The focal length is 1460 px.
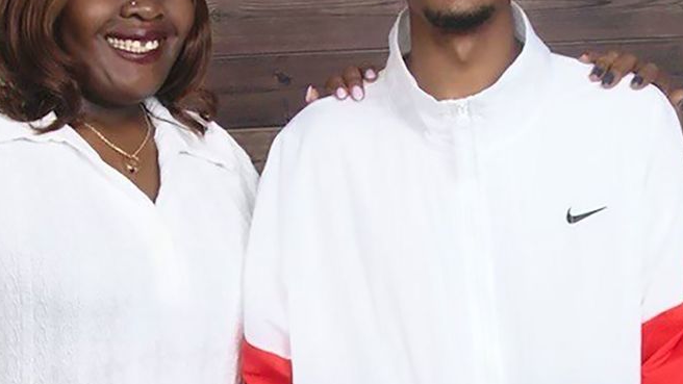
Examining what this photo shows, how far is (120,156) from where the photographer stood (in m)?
1.83

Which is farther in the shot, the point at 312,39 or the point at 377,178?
the point at 312,39

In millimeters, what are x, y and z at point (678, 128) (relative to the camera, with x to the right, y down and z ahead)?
(434, -82, 1852)

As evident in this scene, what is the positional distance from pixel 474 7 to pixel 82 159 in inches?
20.4

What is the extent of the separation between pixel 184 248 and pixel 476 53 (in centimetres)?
45

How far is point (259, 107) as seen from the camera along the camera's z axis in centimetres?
326

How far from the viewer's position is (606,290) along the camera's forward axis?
1791 millimetres

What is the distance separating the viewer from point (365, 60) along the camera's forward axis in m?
3.22

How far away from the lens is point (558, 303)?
1.80m

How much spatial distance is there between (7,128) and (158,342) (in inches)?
12.0

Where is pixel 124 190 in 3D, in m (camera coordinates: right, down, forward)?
(-0.26, 0.00, 1.76)

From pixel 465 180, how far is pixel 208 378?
1.31 feet

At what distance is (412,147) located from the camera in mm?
1872

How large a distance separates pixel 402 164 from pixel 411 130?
5 centimetres

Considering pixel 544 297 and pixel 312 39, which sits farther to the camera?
pixel 312 39

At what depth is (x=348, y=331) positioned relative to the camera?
1.85m

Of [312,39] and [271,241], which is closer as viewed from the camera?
[271,241]

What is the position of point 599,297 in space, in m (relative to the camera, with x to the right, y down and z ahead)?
(0.32, 0.13, 1.79)

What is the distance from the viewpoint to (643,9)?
3.18 metres

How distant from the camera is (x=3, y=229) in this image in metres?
1.69

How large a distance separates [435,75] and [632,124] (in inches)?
10.4
